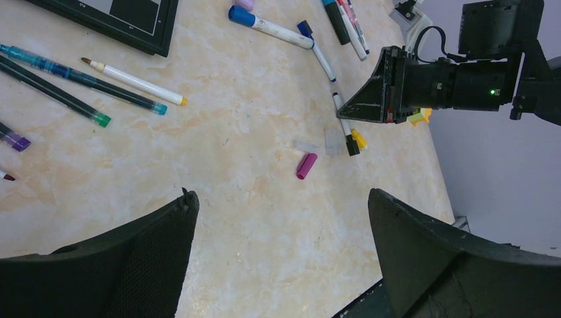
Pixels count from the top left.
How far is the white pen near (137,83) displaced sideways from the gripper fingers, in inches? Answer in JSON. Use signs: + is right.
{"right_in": -5.2}
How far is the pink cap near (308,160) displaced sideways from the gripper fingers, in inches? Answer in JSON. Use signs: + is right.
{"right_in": 1.2}
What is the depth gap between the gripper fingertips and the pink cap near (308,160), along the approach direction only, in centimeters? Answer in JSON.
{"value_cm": 15.9}
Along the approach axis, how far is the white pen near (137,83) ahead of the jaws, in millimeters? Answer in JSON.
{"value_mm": 132}
